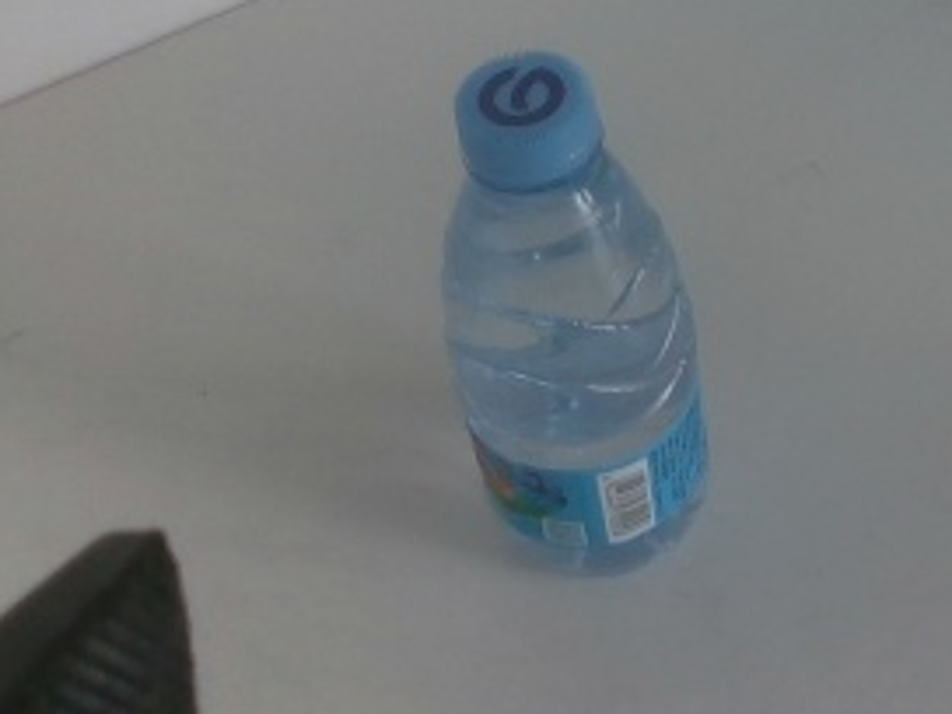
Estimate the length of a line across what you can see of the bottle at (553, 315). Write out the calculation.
Real size: about 5.8 cm
Edge pixels: (450, 342), (677, 284)
Size in pixels = sqrt((677 - 450)^2 + (342 - 284)^2) = 234 px
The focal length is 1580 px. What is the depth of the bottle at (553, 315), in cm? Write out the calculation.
Distance = focal length * real size / size in pixels = 1580 * 5.8 / 234 = 39.2 cm
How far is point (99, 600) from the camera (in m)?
0.102
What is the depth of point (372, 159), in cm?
57.9
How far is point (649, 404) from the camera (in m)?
0.402
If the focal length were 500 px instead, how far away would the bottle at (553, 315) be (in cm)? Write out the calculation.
Distance = focal length * real size / size in pixels = 500 * 5.8 / 234 = 12.4 cm
